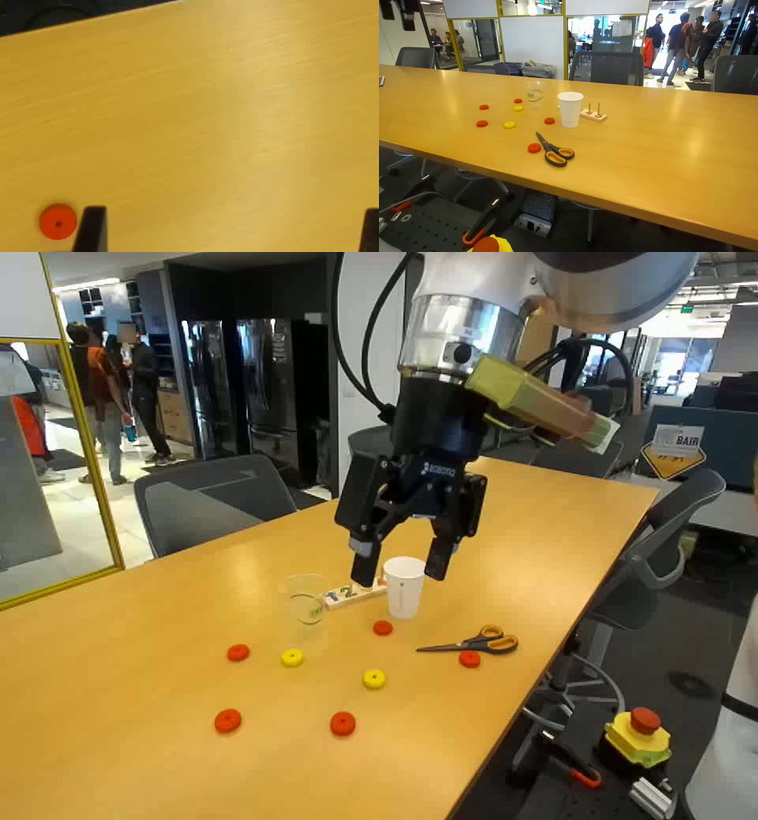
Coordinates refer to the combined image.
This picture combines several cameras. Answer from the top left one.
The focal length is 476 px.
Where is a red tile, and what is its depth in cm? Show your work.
Position in the image: (58, 221)
Endpoints: (57, 203), (57, 240)
Size in pixels = 240 - 203 = 37 px
True size ≈ 3.9 cm
Depth = focal length · true size / size in pixels = 476 · 3.9 / 37 = 50.2 cm
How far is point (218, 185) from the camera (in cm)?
52.3
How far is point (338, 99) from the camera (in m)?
0.53
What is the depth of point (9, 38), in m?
0.42
